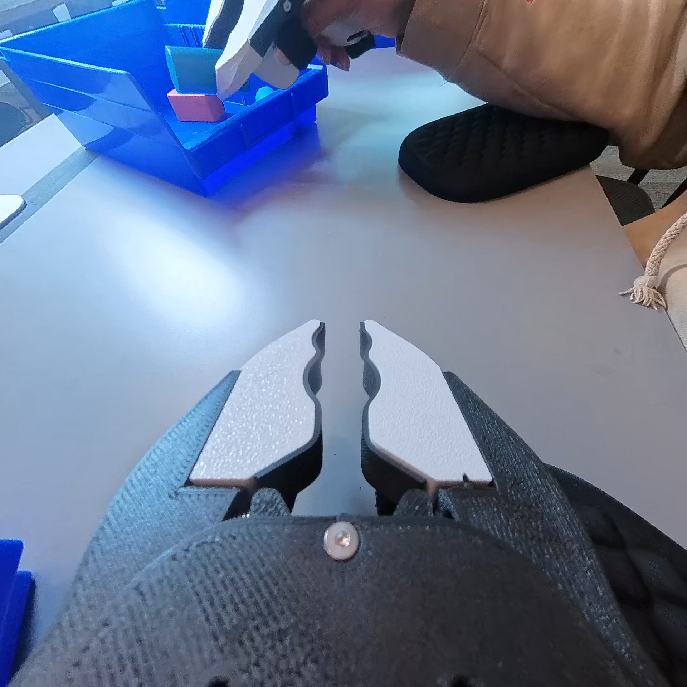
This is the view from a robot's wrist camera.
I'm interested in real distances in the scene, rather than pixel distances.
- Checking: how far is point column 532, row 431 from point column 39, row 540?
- Straight-line distance, point column 532, row 431 to point column 39, row 540: 25.5 centimetres.
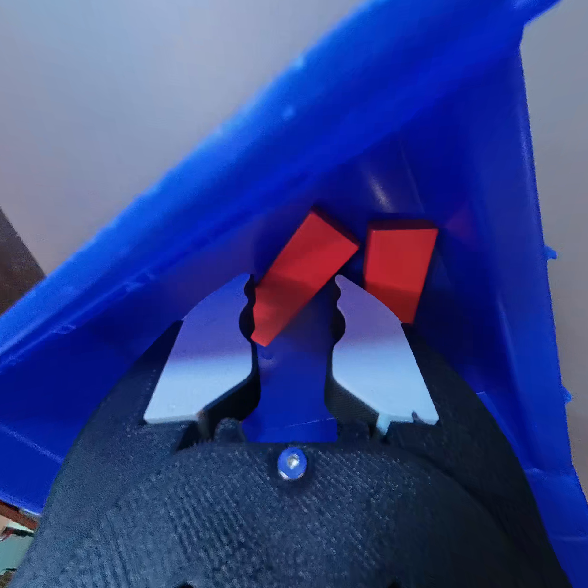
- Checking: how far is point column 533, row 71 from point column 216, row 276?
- Straight-line distance, point column 533, row 71 to point column 216, row 276: 16.9 centimetres.
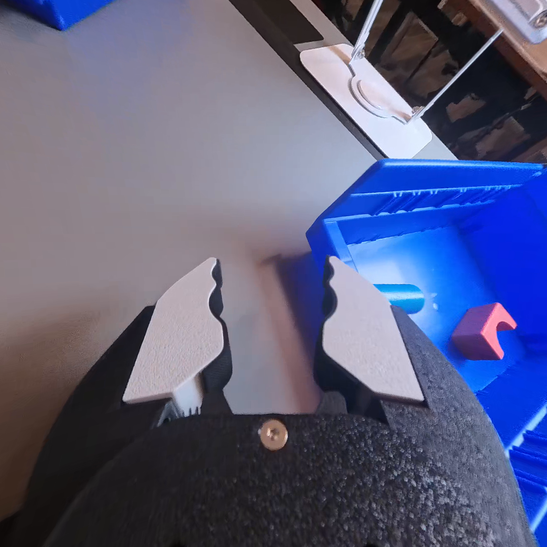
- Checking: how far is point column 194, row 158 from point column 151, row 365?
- Straight-line distance, point column 194, row 158 to point column 151, row 365: 20.4 centimetres.
